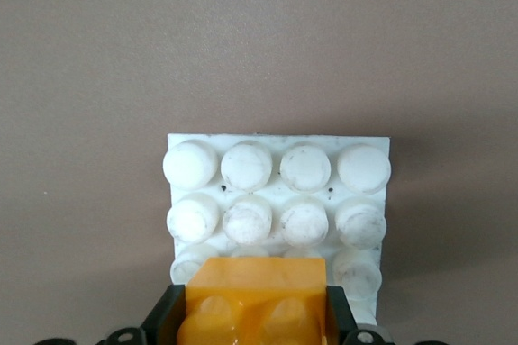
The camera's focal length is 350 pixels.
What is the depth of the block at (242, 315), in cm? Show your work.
Actual span ≈ 5.6 cm
Opposite edges: (185, 314), (326, 318)
Span in pixels = sqrt((326 - 185)^2 + (318 - 314)^2) = 141 px
Distance from the camera = focal length * actual span / span in pixels = 350 * 5.6 / 141 = 13.9 cm
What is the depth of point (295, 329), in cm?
12.9
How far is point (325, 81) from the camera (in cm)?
19.6
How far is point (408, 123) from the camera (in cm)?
20.0
